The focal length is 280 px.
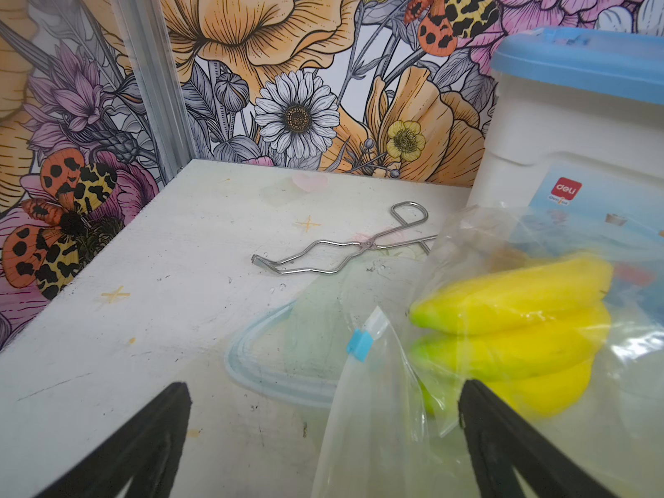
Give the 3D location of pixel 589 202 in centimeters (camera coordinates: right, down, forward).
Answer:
(19.7, -3.4, 21.6)

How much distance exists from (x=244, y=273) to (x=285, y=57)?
0.902 ft

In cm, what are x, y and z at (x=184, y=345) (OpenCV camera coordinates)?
(-11.4, 6.9, 21.5)

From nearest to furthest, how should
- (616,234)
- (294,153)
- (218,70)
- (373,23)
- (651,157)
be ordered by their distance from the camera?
(651,157) → (616,234) → (373,23) → (218,70) → (294,153)

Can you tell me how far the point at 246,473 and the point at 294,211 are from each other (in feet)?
0.809

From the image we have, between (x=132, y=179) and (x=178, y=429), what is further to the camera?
(x=132, y=179)

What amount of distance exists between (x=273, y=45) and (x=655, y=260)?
16.90 inches

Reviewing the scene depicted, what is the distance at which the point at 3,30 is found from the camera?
7.85 inches

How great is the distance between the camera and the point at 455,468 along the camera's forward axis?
0.561ft

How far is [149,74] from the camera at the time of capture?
0.342 meters

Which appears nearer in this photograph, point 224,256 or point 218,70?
point 224,256

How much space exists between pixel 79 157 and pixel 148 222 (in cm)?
8.4

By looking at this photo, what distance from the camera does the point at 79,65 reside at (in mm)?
260

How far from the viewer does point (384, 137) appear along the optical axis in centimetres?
42.2

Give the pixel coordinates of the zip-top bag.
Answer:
[369, 430]

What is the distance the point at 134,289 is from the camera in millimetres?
250

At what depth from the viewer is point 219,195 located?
1.187ft

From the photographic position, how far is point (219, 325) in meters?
0.229
